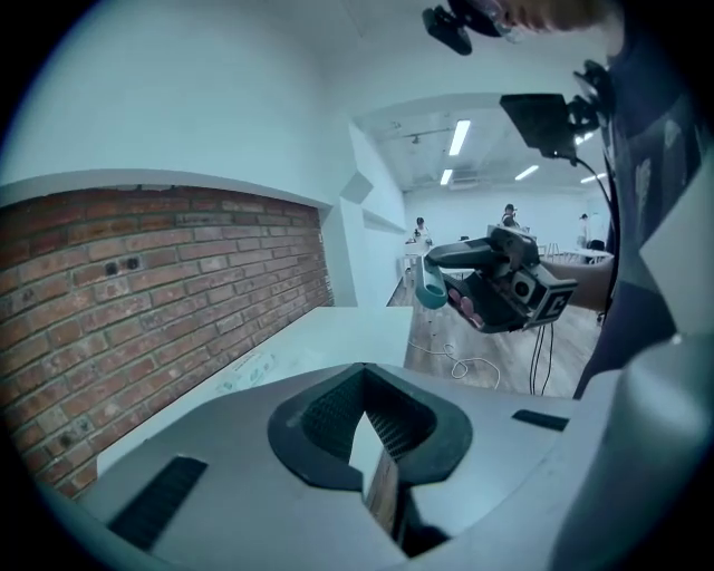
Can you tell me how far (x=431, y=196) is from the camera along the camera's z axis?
4.695m

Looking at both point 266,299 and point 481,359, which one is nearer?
point 266,299

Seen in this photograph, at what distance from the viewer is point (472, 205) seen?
4.313 m

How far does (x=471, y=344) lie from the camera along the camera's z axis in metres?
1.500

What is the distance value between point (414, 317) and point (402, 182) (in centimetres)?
433.9

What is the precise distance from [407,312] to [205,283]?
0.837m

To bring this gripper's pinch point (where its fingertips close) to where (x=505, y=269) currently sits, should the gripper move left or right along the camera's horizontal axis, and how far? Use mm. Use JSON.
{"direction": "right", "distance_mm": 184}

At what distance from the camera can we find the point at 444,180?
13.932 feet

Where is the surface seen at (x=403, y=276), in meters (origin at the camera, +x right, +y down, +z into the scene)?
(1.098, -0.175, 4.171)

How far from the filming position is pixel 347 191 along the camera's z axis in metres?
1.108

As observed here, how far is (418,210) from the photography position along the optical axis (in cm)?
490.4

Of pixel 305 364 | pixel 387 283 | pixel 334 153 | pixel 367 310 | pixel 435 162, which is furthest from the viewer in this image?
pixel 435 162

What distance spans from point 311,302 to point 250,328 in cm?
44.5

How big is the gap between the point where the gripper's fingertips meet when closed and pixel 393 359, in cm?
40.2

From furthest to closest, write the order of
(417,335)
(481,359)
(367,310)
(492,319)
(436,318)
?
1. (436,318)
2. (417,335)
3. (481,359)
4. (367,310)
5. (492,319)

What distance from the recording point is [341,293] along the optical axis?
1241 mm

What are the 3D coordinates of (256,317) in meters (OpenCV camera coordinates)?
(-0.458, 0.152, 0.669)

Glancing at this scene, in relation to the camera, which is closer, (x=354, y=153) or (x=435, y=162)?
(x=354, y=153)

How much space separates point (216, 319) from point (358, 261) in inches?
38.77

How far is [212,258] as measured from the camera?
0.504 metres

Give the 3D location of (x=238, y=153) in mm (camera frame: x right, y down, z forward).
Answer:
(-447, -478, 446)

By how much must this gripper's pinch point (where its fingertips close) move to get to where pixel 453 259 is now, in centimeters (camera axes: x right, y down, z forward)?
(10.3, -8.1, 7.4)

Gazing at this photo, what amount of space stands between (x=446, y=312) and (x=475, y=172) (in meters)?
4.507

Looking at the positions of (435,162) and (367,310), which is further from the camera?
(435,162)

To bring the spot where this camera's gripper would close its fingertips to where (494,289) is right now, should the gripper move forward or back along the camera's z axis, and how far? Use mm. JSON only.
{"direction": "forward", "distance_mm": 77}

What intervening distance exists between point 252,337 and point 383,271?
2.293 m

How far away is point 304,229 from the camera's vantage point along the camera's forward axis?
1011 mm
